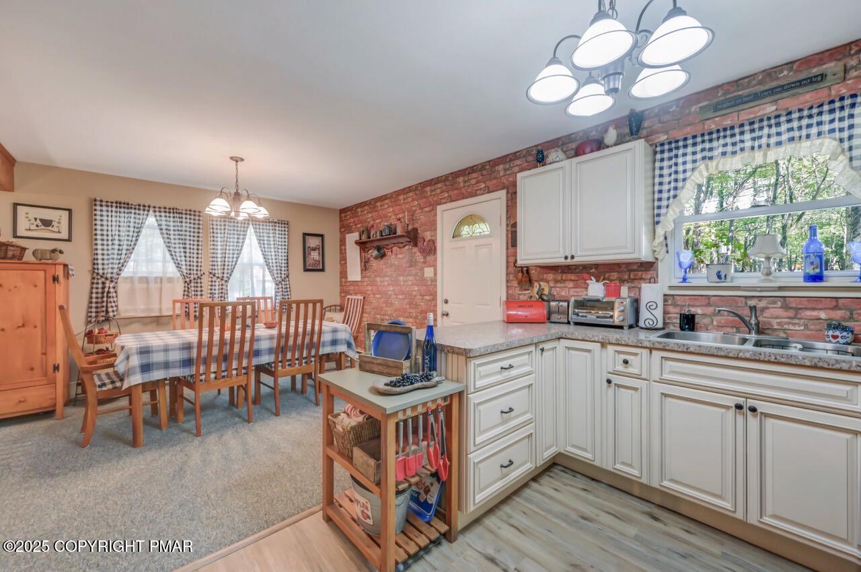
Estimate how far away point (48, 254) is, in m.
3.065
